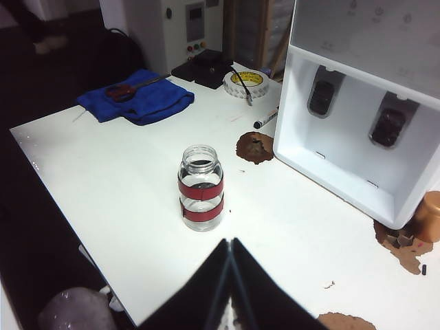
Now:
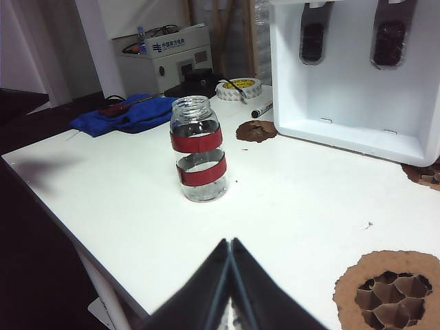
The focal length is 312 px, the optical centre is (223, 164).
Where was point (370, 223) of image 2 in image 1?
[333, 282]
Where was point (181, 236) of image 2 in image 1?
[177, 267]
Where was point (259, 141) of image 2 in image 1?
[256, 163]
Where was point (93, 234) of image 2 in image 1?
[102, 250]
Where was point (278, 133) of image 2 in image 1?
[274, 156]
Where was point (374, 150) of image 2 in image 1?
[354, 201]
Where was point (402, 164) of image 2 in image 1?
[374, 220]
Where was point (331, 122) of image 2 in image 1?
[324, 158]
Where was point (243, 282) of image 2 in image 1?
on the gripper
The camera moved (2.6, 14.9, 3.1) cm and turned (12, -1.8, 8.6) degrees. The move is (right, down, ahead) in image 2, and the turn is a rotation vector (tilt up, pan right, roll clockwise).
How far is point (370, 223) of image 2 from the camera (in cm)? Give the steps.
In image 1: (333, 282)
Lens distortion: small
Without the rotation = (333, 282) rotated by (-12, 1.8, -8.6) degrees = (380, 345)
Disparity in y = 345 - 223 = 122 px
Pixels from centre = 345 - 164 = 181 px
Depth = (focal length · move down - pixels from centre · move ahead) / disparity = (312 · 14.9 - 181 · 3.1) / 122 = (4648.8 - 561.1) / 122 = 4087.7 / 122 = 33.5 cm
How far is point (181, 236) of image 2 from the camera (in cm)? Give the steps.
In image 1: (177, 267)
Lens distortion: small
Without the rotation = (177, 267) rotated by (-12, 1.8, -8.6) degrees = (205, 351)
Disparity in y = 351 - 236 = 115 px
Pixels from centre = 351 - 164 = 187 px
Depth = (focal length · move down - pixels from centre · move ahead) / disparity = (312 · 14.9 - 187 · 3.1) / 115 = (4648.8 - 579.7) / 115 = 4069.1 / 115 = 35.4 cm
